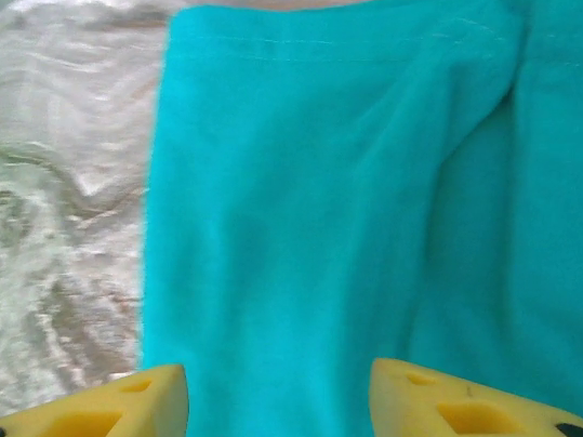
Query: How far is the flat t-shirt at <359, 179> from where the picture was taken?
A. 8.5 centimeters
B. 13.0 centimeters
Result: B
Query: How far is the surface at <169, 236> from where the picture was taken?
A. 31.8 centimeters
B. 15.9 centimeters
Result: B
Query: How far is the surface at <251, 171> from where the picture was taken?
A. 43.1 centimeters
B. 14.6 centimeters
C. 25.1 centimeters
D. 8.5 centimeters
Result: B
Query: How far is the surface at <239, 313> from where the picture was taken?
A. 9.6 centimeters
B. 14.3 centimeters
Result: B
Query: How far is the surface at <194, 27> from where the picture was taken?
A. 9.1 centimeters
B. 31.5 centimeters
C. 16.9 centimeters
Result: C
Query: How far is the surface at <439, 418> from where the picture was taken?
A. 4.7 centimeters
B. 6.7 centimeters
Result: B
